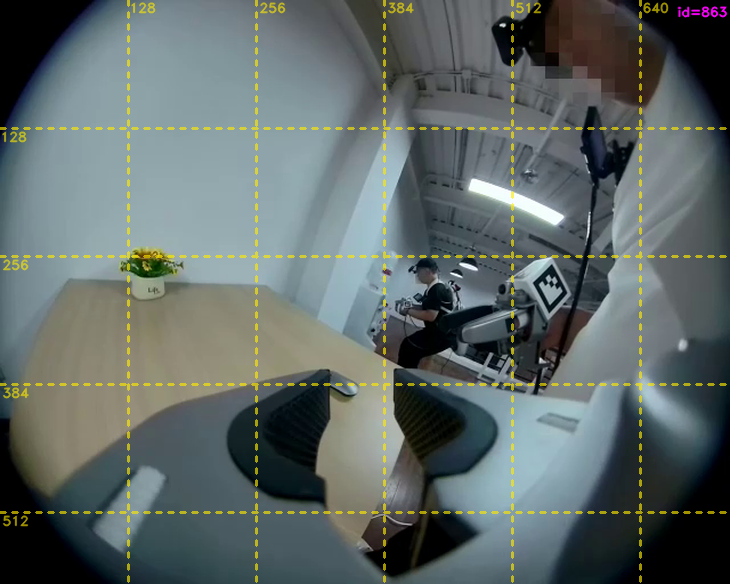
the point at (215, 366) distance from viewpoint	31.2 cm.
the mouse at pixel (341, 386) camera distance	42.1 cm.
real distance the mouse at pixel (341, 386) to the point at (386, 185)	152.9 cm.
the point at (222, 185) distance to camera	55.7 cm.
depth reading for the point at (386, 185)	136.7 cm.
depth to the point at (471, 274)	444.3 cm.
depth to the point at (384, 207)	149.5 cm.
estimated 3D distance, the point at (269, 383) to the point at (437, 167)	321.0 cm.
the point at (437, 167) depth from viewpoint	227.7 cm.
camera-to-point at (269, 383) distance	7.1 cm.
